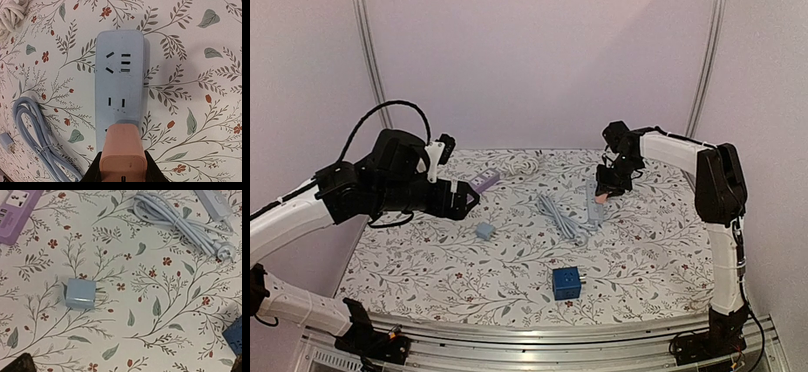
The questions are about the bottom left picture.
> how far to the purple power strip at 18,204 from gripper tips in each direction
20.2 cm to the left, 0.5 cm up and 30.4 cm forward
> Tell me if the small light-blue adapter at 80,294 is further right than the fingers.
no
